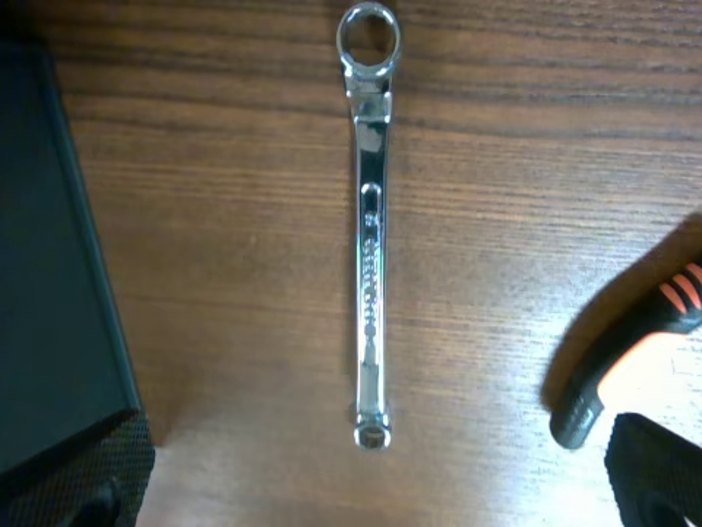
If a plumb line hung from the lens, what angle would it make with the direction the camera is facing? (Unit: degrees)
About 27°
